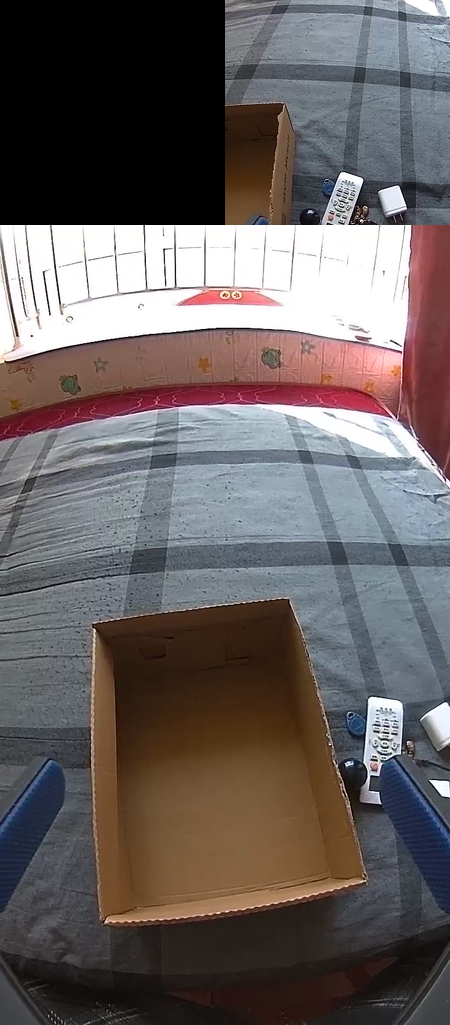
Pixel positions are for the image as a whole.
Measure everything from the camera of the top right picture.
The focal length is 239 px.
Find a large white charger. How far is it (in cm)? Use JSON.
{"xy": [392, 202], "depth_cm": 42.9}
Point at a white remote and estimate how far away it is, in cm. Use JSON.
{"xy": [340, 208], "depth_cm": 42.1}
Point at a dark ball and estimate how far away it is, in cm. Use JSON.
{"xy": [310, 217], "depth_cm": 38.8}
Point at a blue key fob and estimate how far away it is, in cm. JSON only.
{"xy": [327, 187], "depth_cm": 44.7}
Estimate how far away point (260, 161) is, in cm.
45.6
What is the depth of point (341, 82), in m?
0.566
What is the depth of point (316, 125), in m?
0.506
